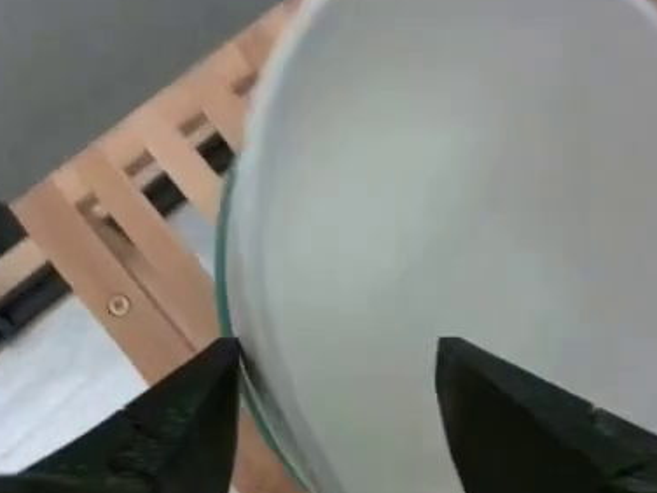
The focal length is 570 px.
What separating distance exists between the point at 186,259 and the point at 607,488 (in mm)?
183

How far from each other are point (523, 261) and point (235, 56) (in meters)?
0.139

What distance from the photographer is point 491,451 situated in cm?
8.5

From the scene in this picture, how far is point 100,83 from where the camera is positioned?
3.295 feet

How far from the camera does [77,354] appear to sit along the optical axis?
0.376 metres

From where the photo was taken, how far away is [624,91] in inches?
6.61

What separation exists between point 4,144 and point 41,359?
2.412ft

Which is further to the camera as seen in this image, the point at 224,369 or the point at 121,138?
the point at 121,138

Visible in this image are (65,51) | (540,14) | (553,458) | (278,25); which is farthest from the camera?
(65,51)

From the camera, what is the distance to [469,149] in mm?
183

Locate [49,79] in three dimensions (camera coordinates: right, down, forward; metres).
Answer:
(-0.497, -0.298, 0.980)

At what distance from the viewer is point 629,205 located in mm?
190

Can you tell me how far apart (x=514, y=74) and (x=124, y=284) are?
15.5 centimetres

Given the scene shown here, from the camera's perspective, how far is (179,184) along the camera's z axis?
0.732ft

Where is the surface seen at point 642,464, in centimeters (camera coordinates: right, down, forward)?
(3.4, 2.3, 6.2)

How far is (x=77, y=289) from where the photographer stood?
0.212 metres

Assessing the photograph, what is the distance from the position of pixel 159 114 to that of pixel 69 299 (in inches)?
8.31

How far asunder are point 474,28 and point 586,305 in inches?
3.85

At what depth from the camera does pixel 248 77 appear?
233mm

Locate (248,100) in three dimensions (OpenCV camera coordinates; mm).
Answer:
(-33, -60, 232)

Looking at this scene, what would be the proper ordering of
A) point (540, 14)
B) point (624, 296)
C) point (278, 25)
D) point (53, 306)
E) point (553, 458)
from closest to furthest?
point (553, 458), point (540, 14), point (624, 296), point (278, 25), point (53, 306)

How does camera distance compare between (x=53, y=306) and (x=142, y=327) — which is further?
(x=53, y=306)

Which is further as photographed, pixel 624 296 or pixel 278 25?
pixel 278 25
